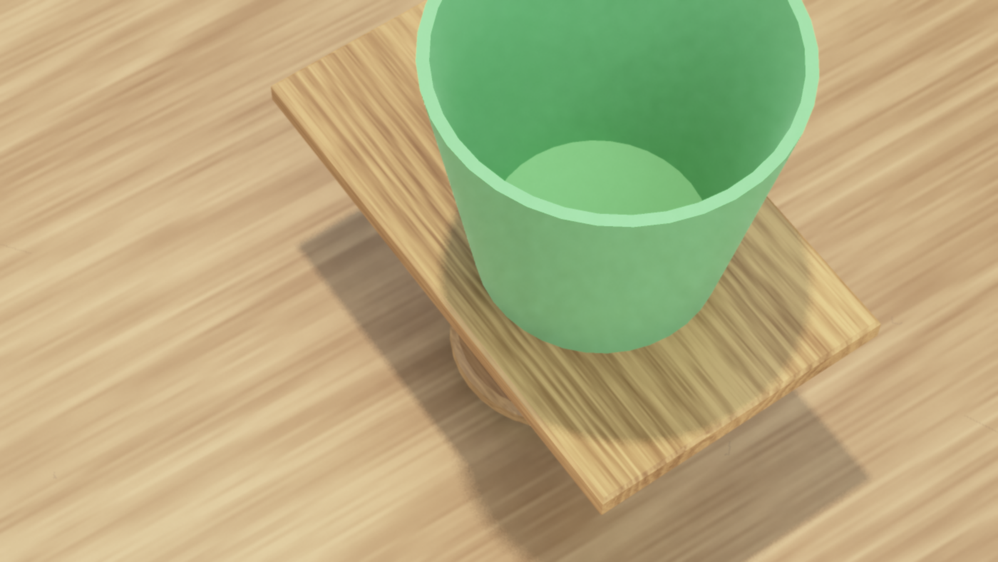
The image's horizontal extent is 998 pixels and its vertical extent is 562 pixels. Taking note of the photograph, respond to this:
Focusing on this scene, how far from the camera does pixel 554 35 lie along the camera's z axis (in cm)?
58.0

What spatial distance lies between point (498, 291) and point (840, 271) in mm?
144

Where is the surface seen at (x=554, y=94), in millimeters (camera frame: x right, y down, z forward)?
(14, -47, 596)

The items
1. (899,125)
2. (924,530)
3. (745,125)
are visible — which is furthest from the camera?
(899,125)

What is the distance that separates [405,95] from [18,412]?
0.461 feet

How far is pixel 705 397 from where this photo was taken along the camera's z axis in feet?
1.901

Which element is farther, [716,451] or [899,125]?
[899,125]

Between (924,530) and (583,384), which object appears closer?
(583,384)

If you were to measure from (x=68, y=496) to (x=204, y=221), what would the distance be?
0.303 ft

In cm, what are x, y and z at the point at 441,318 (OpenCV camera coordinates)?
(-1.6, 1.1, 67.2)

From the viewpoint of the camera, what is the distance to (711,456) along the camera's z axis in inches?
25.66

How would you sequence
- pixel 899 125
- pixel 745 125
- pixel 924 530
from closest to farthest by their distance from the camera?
pixel 745 125 < pixel 924 530 < pixel 899 125

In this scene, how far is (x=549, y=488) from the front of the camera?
0.646 metres

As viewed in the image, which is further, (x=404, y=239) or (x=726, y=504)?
(x=726, y=504)

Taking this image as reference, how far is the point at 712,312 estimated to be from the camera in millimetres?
591

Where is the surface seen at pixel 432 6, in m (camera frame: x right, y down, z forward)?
(-0.015, -0.062, 0.536)

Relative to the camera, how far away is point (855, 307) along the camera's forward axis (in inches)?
23.34

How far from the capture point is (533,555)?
63.6cm

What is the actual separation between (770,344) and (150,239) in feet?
0.638

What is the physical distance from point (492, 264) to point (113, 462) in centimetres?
14.5

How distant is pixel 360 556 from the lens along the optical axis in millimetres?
635

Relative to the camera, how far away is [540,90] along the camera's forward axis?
592mm

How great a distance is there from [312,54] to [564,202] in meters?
0.144
